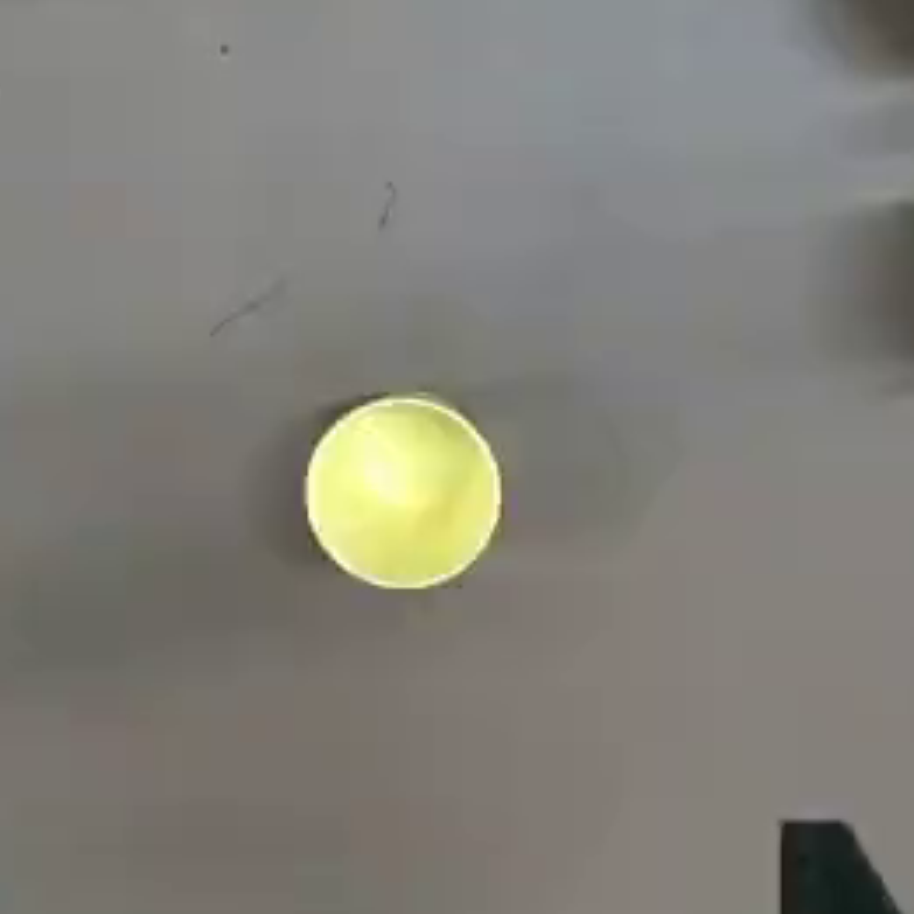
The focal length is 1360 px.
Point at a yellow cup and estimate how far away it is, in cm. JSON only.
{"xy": [400, 492], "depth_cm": 59.5}
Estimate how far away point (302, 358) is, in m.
0.605
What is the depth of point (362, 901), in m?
0.642
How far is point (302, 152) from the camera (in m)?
0.591
